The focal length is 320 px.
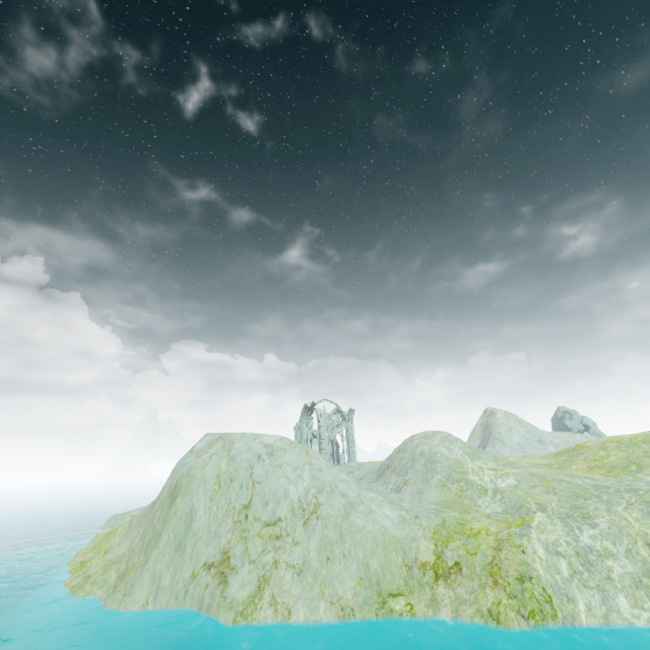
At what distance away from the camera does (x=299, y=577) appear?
52.0 ft

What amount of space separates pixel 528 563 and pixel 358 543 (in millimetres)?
7655

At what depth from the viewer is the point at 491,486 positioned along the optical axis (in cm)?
1992

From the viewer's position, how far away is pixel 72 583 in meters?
20.4

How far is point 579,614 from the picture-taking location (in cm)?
1268

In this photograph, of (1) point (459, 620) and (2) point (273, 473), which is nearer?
(1) point (459, 620)

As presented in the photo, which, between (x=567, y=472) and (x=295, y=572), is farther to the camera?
(x=567, y=472)

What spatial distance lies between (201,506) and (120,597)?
5.42 meters

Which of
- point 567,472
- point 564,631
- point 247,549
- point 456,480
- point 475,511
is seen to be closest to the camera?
point 564,631

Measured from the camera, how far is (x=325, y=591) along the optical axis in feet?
48.9

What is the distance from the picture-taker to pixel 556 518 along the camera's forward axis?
16.2m

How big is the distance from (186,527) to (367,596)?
10.4m

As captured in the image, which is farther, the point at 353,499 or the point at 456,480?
the point at 456,480

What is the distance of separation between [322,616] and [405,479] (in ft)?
35.9

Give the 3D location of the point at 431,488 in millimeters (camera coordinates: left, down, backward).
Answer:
(-6990, 10737, -21406)

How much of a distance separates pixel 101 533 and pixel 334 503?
2819cm

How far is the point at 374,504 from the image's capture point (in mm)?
18734

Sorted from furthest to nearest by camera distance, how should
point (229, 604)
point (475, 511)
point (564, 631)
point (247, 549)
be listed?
point (475, 511)
point (247, 549)
point (229, 604)
point (564, 631)

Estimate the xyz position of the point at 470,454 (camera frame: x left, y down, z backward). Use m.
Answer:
(-10.36, 9.20, -23.09)

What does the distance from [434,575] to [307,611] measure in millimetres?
6037

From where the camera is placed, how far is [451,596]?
1428 centimetres

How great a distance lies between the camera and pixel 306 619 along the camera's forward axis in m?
14.1

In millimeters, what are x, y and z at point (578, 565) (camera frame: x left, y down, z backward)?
(-10983, 10410, -14086)
